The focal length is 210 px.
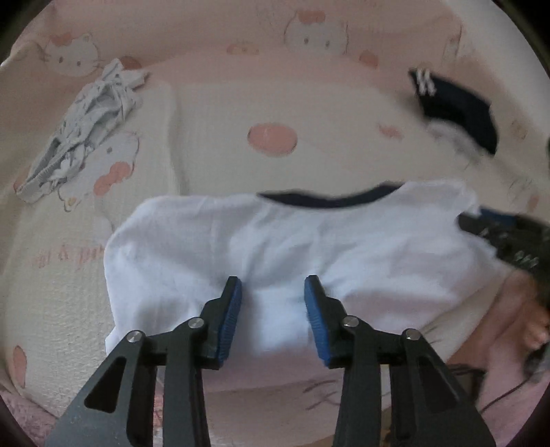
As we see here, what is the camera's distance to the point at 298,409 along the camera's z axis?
0.115 m

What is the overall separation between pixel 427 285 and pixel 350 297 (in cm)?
6.5

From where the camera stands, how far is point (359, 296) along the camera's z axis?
11.4 cm

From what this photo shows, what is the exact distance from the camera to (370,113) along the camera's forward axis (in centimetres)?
28.9

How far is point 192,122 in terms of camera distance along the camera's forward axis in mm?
228

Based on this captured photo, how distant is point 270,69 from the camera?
319 millimetres

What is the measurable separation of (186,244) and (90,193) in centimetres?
16.4

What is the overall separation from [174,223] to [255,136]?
14.8 centimetres

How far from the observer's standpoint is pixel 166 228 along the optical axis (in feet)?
0.416

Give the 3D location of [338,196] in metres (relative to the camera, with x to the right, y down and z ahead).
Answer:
(0.066, -0.033, 0.201)

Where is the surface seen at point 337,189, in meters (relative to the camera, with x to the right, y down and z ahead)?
(0.066, -0.041, 0.205)

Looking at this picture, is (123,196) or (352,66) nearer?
(123,196)

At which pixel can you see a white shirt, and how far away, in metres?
(292, 233), 0.140 metres

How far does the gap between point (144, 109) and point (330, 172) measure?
0.924ft

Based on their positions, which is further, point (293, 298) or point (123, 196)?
point (123, 196)

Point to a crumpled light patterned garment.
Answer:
[86,127]

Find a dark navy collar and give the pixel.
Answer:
(326, 199)

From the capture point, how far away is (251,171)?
20.2 cm

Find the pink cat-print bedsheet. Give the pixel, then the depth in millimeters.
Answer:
(275,103), 262 millimeters

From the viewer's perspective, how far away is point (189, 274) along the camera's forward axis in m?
0.116

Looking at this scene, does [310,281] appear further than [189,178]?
No
